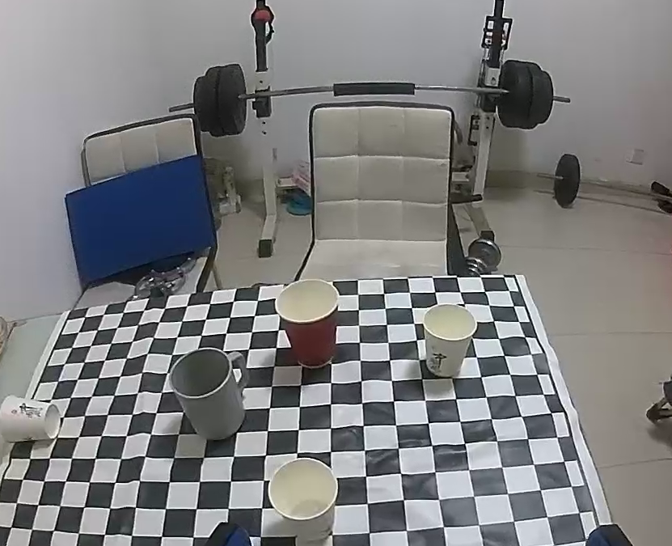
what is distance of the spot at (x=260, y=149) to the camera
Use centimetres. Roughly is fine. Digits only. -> 264
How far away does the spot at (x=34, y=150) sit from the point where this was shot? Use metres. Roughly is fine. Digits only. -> 1.21
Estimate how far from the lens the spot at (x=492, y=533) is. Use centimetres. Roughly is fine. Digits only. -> 51
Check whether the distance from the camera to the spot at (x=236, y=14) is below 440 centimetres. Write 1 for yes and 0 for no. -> 1
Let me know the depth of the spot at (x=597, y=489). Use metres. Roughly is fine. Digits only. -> 0.54
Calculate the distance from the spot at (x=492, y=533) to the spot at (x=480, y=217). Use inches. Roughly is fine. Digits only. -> 81
